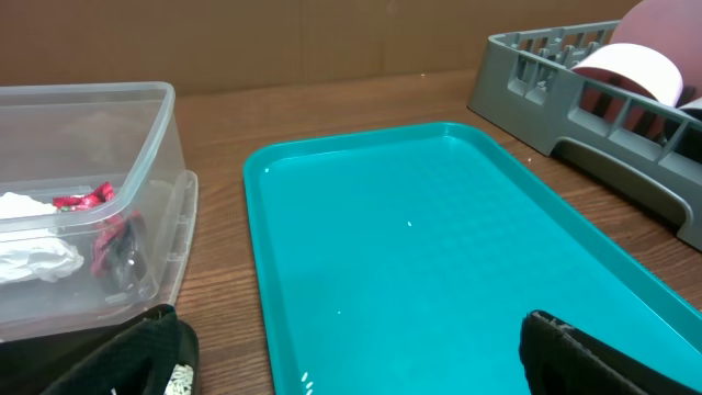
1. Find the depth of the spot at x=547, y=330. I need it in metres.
I'd say 0.084m.
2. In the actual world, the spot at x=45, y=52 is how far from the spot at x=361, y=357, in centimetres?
Straight line: 56.5cm.
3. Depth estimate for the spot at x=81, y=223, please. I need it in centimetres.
Maybe 18.8cm.
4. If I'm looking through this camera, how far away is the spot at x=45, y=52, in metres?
Maybe 0.473m.
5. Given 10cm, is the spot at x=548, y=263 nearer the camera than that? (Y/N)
N
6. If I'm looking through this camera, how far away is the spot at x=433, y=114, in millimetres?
It's roughly 533mm from the lens.
